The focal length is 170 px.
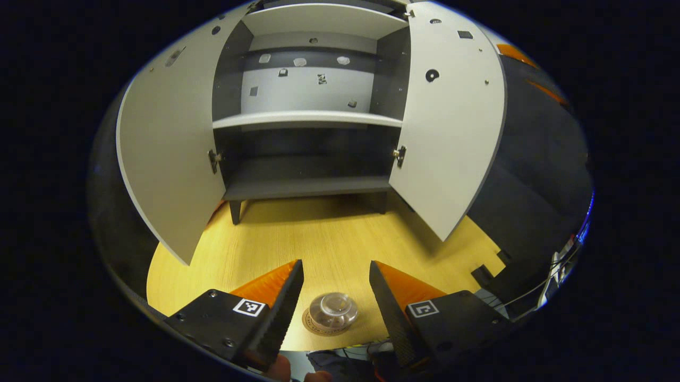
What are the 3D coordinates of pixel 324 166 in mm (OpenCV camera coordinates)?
(-43, -87, 475)

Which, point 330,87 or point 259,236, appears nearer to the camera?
point 259,236

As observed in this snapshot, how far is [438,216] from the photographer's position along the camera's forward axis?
0.267m

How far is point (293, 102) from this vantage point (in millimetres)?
485

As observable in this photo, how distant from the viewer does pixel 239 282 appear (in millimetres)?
265

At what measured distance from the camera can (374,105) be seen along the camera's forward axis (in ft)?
1.655

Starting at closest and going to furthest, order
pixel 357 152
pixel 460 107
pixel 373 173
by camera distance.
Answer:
1. pixel 460 107
2. pixel 373 173
3. pixel 357 152

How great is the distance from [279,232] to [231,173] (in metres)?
0.227

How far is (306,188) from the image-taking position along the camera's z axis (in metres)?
0.383

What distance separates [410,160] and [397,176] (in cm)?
6.2

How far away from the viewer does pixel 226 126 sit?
0.259 metres

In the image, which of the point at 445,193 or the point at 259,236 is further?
the point at 259,236

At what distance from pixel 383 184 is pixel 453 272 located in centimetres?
32.1

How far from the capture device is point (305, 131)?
52.4 cm

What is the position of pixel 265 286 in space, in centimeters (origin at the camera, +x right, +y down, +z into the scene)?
(-5.1, 7.2, 9.2)

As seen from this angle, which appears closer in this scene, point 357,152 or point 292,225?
point 292,225

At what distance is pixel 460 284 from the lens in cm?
27.4

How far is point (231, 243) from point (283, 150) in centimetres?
37.4

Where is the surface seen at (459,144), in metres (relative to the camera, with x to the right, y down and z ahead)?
(0.192, -0.090, 0.212)

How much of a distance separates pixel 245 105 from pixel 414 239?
0.717 metres

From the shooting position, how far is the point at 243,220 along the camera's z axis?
420 mm

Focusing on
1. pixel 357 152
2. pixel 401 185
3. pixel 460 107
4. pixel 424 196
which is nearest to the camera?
pixel 460 107

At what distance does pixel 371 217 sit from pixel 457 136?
33.5 cm
